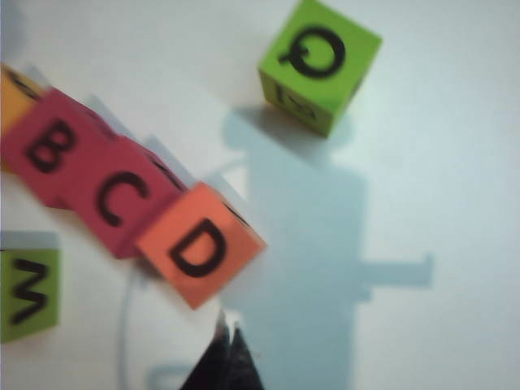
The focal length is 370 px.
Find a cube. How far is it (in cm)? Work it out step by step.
Position in the image: (313, 68)
Edge pixels: (288, 111), (343, 16)
Apparent size = sqrt((343 - 288)^2 + (111 - 16)^2) = 110 px
Real size ≈ 6.4 cm
Distance = focal length * real size / apparent size = 370 * 6.4 / 110 = 21.5 cm
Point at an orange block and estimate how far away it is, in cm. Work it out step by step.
Position in the image: (199, 243)
Edge pixels: (164, 276), (234, 211)
Apparent size = sqrt((234 - 164)^2 + (276 - 211)^2) = 96 px
Real size ≈ 5.3 cm
Distance = focal length * real size / apparent size = 370 * 5.3 / 96 = 20.4 cm
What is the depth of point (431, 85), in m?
0.251
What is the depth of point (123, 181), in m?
0.212
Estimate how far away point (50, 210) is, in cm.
26.7
